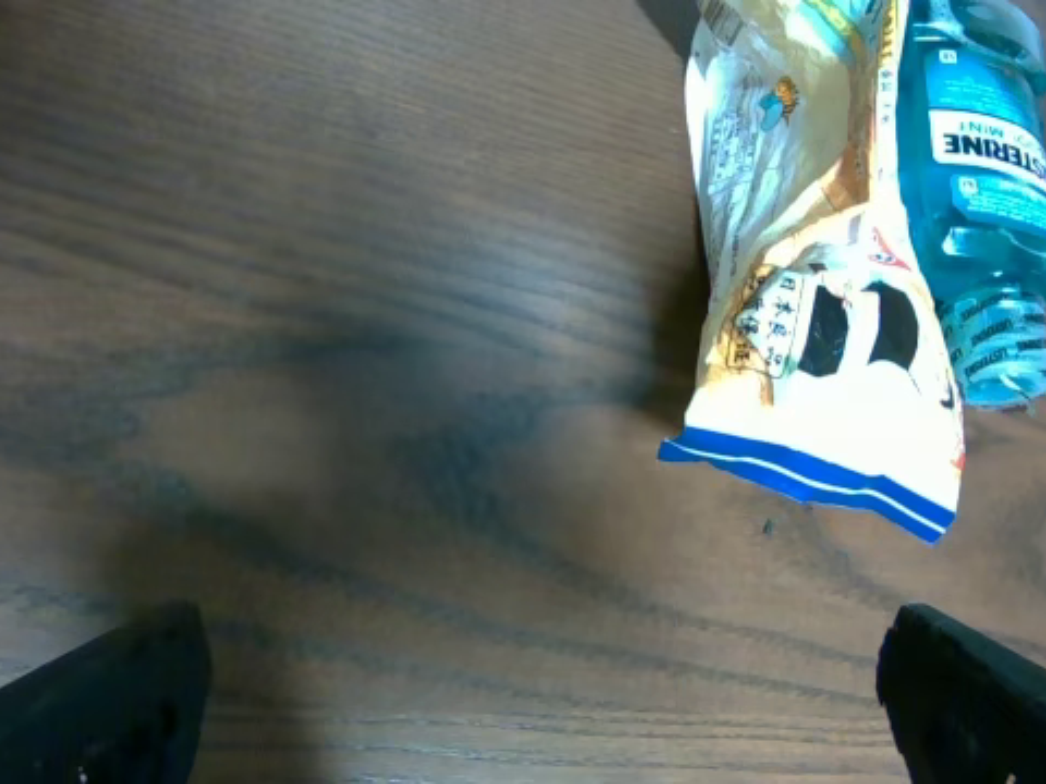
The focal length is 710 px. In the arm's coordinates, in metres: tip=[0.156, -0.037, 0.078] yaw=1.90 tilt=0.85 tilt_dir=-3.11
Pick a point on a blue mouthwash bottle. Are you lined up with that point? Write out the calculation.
Blue mouthwash bottle: pixel (992, 236)
Spot straight below the gripper: (415, 644)
Offset right in the image ≈ 0.182 m
Offset up in the image ≈ 0.133 m
Image right, in the arm's axes = (cos(yaw), sin(yaw)) = (cos(1.90), sin(1.90)) = (-0.323, 0.946)
Image up, in the arm's axes = (-sin(yaw), cos(yaw)) = (-0.946, -0.323)
Move = offset right · image right + offset up · image up = 0.182 · (-0.323, 0.946) + 0.133 · (-0.946, -0.323) = (-0.185, 0.129) m
New position = tip + move = (0.156, -0.037) + (-0.185, 0.129) = (-0.029, 0.092) m
Distance to move = √((-0.185)² + 0.129²) = 0.226 m
Lined up (within 0.02 m)? 0.226 ≥ 0.02, so no
